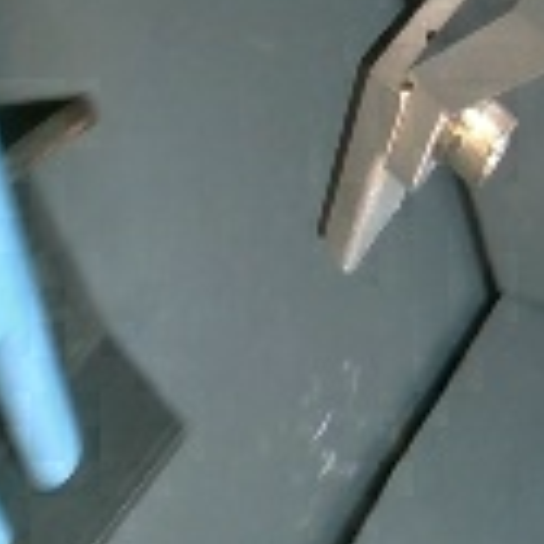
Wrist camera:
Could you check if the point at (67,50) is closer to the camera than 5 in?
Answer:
no
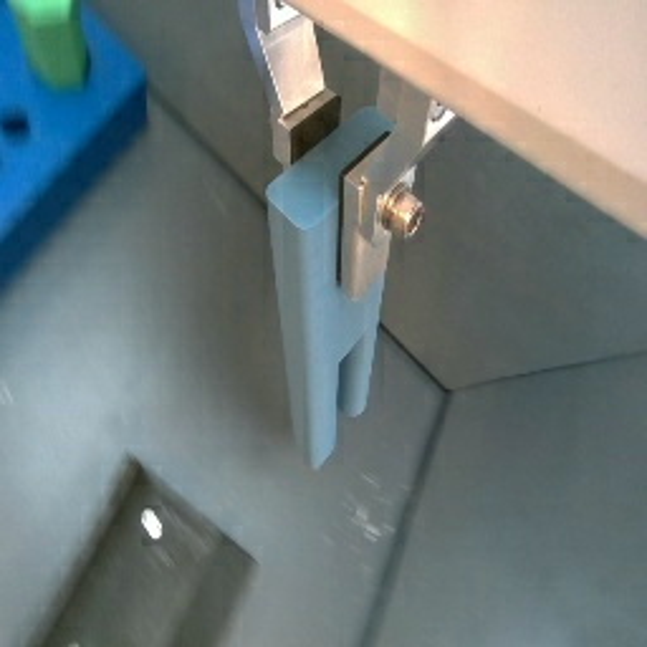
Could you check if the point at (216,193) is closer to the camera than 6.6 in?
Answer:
no
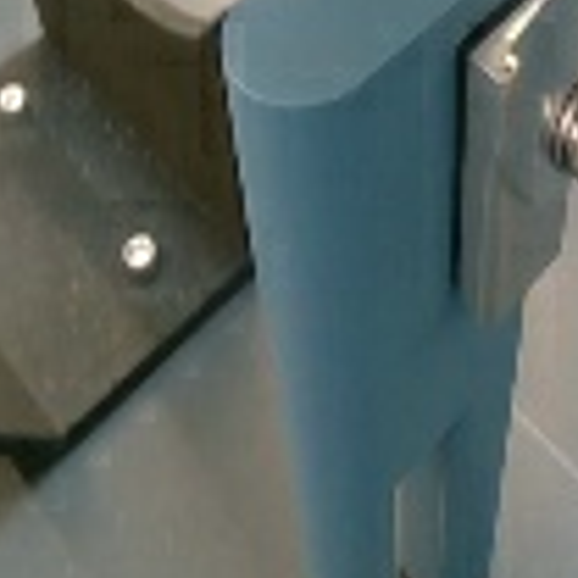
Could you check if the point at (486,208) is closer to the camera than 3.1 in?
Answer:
no
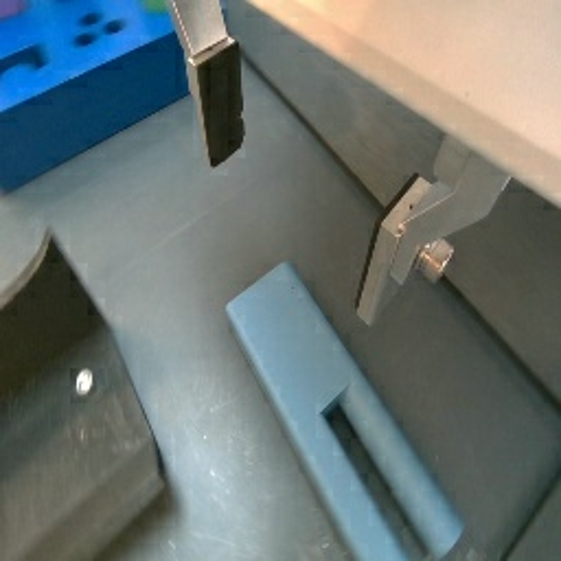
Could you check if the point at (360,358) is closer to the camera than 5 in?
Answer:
no
